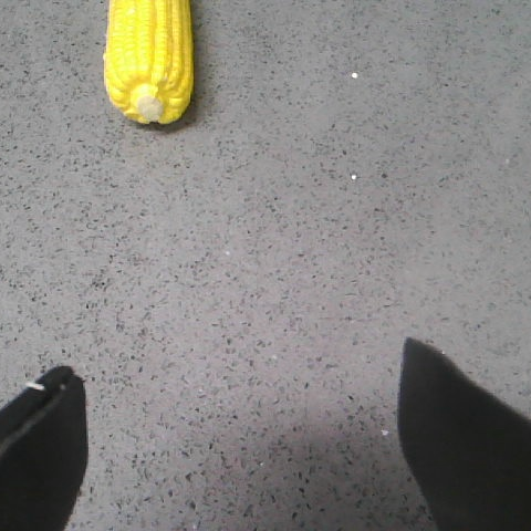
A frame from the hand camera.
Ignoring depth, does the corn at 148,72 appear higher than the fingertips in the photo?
yes
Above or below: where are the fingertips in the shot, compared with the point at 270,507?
above
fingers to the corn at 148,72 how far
22 cm
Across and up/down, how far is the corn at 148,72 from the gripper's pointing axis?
5 cm to the left and 6 cm up
